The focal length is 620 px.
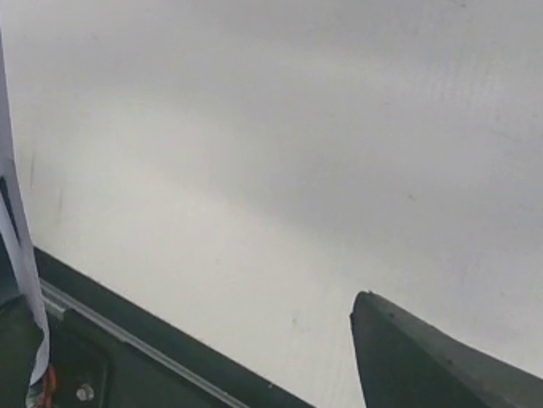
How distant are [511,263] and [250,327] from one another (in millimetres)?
156

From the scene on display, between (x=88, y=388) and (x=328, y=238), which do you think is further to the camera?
(x=88, y=388)

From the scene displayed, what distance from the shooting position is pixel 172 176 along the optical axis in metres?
0.40

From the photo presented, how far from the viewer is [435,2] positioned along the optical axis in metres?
0.30

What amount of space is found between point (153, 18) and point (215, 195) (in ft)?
0.40

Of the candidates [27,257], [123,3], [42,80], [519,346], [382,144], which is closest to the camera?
[27,257]

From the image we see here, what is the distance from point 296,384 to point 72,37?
291mm

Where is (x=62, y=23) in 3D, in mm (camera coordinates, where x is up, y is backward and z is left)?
(134, -450, 154)

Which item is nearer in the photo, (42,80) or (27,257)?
(27,257)

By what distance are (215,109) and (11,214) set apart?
0.26 m

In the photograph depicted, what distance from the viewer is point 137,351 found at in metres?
0.44

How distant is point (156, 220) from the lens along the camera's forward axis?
415mm

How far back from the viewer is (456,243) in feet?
1.00

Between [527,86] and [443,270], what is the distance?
3.56 inches

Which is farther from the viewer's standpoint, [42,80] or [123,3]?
[42,80]

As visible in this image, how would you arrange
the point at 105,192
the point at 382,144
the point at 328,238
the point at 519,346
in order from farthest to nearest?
the point at 105,192
the point at 328,238
the point at 382,144
the point at 519,346

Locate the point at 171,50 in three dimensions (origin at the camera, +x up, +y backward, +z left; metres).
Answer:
(0.097, -0.393, 0.064)

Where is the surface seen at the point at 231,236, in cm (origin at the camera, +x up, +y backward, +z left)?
(-2.0, -38.0, 2.5)

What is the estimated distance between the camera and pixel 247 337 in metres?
0.38

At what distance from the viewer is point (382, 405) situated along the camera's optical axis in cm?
12.8

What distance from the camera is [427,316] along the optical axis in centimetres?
31.6

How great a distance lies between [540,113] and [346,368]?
0.16m

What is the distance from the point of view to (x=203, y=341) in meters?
0.40
